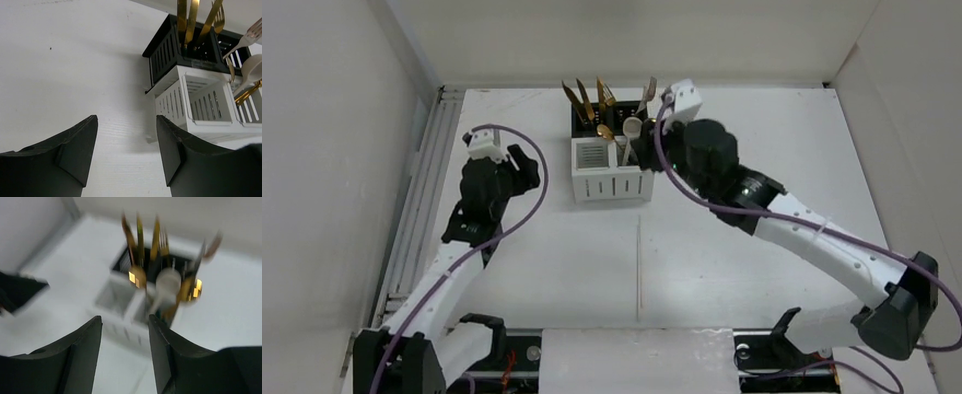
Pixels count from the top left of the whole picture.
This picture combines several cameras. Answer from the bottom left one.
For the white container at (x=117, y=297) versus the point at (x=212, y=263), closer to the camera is the white container at (x=117, y=297).
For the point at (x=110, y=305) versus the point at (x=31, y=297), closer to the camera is the point at (x=31, y=297).
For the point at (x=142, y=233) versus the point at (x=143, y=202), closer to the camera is the point at (x=142, y=233).
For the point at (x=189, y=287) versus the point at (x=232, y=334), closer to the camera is the point at (x=189, y=287).
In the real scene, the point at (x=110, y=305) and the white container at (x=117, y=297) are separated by 2.8 centimeters, point to point.
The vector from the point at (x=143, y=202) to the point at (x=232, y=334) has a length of 48.9 centimeters.
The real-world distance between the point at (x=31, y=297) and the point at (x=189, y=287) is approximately 29.5 centimeters.
